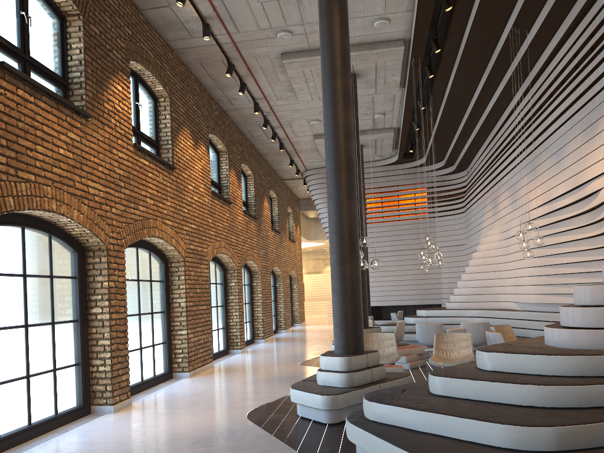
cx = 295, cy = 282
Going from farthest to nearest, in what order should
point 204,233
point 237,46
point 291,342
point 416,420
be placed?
point 291,342
point 204,233
point 237,46
point 416,420

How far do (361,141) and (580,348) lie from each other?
40.8 feet

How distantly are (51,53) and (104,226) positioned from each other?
2197 millimetres

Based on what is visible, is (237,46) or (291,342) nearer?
(237,46)

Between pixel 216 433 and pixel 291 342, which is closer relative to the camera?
pixel 216 433

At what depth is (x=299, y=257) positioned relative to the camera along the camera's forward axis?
2508 centimetres

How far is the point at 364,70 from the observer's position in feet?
35.1

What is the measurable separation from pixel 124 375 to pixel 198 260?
376cm

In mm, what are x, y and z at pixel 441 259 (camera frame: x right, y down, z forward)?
(3294, -519, 11771)

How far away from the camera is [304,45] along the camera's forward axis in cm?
980

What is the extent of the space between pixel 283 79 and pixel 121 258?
6.06 meters

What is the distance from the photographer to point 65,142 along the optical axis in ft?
20.2

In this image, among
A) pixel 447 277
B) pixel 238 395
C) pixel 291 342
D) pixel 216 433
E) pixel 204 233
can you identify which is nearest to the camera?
pixel 216 433

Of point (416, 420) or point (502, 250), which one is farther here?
point (502, 250)

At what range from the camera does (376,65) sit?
10466mm

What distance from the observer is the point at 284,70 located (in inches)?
427

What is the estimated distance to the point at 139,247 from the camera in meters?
8.67

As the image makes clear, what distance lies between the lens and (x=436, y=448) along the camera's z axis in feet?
11.7

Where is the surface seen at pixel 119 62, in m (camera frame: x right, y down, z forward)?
(-2.57, -3.20, 7.57)

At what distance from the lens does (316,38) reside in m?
9.54

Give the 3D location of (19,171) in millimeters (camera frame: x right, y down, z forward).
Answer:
(-2817, -1134, 5293)

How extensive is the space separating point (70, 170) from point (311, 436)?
417cm

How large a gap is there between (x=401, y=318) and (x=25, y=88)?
13600 millimetres
